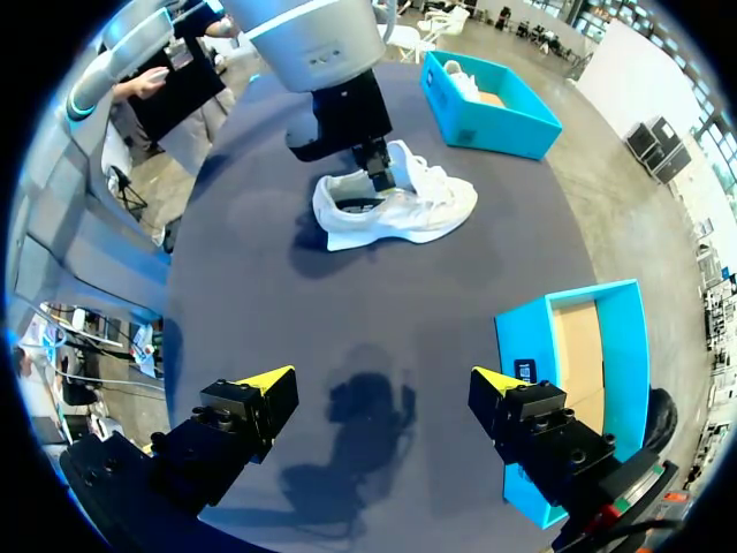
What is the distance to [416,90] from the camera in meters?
0.585

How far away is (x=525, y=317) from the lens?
0.965 feet

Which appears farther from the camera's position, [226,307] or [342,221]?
[226,307]

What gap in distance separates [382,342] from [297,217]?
27.2 centimetres

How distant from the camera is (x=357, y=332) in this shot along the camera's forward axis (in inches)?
14.41

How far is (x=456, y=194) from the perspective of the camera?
377mm

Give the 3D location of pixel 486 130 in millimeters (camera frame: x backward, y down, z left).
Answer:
(-446, -354, -236)

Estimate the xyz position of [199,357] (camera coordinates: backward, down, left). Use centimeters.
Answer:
(-32.8, 13.4, 33.3)

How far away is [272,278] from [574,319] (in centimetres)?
59.1

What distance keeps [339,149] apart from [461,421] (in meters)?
0.415

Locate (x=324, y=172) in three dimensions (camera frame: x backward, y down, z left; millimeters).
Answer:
(-455, -230, 125)

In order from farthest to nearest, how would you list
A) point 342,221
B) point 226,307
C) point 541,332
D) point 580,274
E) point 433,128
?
1. point 433,128
2. point 580,274
3. point 226,307
4. point 342,221
5. point 541,332

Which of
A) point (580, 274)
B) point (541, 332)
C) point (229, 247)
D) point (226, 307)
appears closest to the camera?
point (541, 332)

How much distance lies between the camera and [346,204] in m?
0.385

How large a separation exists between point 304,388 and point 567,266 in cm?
57.5

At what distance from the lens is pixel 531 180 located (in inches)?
19.57

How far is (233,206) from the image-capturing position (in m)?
0.421

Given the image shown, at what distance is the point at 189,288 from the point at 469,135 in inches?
27.16

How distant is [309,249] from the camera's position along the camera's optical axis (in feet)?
1.319

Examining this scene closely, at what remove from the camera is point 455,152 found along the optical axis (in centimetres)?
49.7

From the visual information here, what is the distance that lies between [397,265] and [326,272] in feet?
0.390

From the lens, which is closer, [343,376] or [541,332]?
[541,332]

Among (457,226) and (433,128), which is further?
(433,128)
